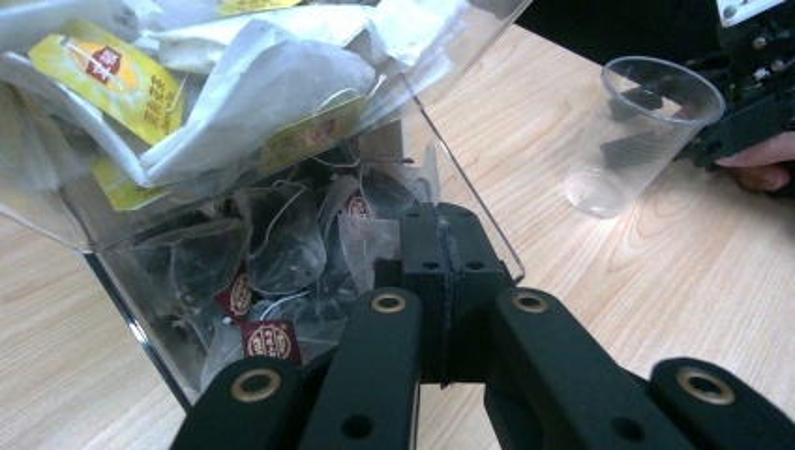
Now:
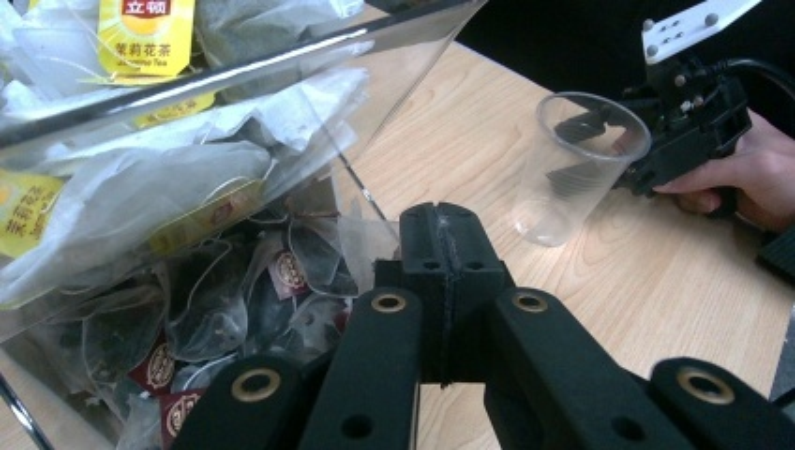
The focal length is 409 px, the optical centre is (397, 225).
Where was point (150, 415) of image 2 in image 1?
[230, 341]
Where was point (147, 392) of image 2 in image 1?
[229, 318]
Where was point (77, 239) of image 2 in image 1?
[222, 119]
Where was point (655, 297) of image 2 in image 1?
[713, 272]
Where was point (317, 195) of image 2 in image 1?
[387, 141]
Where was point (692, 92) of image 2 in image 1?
[771, 57]
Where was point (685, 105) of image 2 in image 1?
[759, 73]
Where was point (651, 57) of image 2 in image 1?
[728, 18]
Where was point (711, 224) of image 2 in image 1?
[774, 203]
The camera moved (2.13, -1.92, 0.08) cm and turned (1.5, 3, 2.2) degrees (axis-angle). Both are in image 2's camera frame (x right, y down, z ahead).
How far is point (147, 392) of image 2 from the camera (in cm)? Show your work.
Same point in image 1: (229, 318)
Lens distortion: small
With the camera's turn undone = (229, 318) rotated by (-1.5, -3, -2.2) degrees = (206, 339)
Shift in x = 206 − 147 = 59 px
Pixels from centre = 206 − 397 = -191 px
Depth = (focal length × move right − pixels from centre × move ahead) ÷ shift = (409 × 2.13 − (-191) × 0.08) ÷ 59 = (871.17 − (-15.28)) ÷ 59 = 886.45 ÷ 59 = 15.0 cm
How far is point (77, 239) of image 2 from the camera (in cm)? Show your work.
Same point in image 1: (222, 119)
Lens distortion: small
With the camera's turn undone = (222, 119) rotated by (-1.5, -3, -2.2) degrees = (193, 135)
Shift in x = 193 − 77 = 116 px
Pixels from centre = 193 − 397 = -204 px
Depth = (focal length × move right − pixels from centre × move ahead) ÷ shift = (409 × 2.13 − (-204) × 0.08) ÷ 116 = (871.17 − (-16.32)) ÷ 116 = 887.49 ÷ 116 = 7.7 cm
